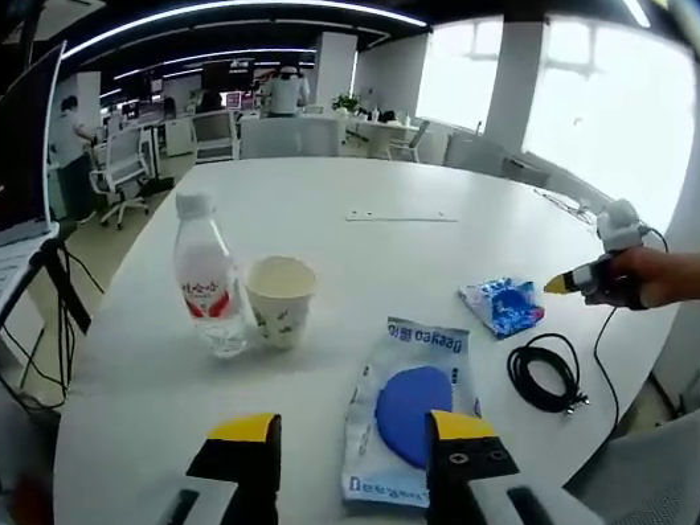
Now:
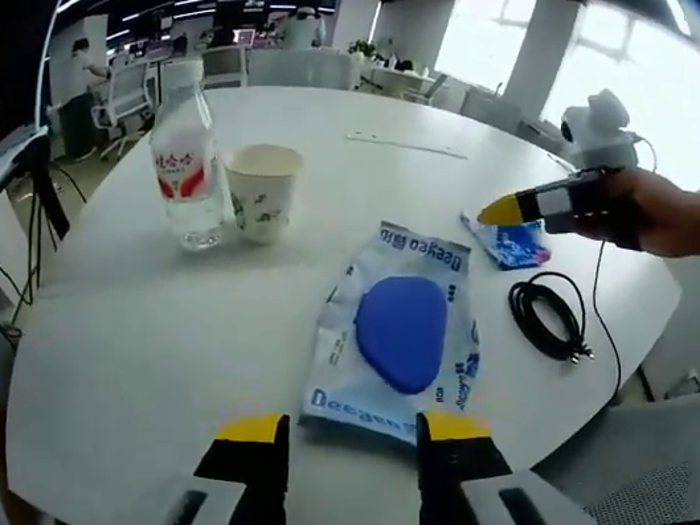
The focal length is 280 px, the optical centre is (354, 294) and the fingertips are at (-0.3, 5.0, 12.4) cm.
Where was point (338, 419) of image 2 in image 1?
[372, 499]
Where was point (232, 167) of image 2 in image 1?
[252, 287]
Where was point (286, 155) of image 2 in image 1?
[301, 271]
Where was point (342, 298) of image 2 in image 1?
[362, 398]
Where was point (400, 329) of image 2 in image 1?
[414, 417]
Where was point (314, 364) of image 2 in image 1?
[346, 457]
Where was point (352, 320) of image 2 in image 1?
[373, 415]
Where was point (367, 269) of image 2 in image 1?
[380, 366]
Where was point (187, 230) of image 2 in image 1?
[212, 336]
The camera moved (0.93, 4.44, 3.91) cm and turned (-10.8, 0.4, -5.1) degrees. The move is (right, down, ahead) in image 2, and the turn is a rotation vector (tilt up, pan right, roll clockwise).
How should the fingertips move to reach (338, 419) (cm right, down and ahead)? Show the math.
Same point in image 1: (372, 499)
Lens distortion: too large to triangulate
Depth ≈ 14.7 cm
Right of the camera ≈ -0.9 cm
Down from the camera ≈ 7.0 cm
From the fingertips = (right, down, depth) - fingertips = (-0.9, 7.0, 14.7) - (-0.3, 5.0, 12.4) = (-0.6, 2.0, 2.3) cm
Is that point where the fingertips would close? no
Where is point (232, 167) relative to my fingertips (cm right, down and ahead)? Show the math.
Same point in image 1: (252, 287)
Lens distortion: too large to triangulate
Depth ≈ 21.2 cm
Right of the camera ≈ -10.8 cm
Down from the camera ≈ -11.2 cm
From the fingertips = (right, down, depth) - fingertips = (-10.8, -11.2, 21.2) - (-0.3, 5.0, 12.4) = (-10.5, -16.2, 8.8) cm
Is that point where the fingertips would close? no
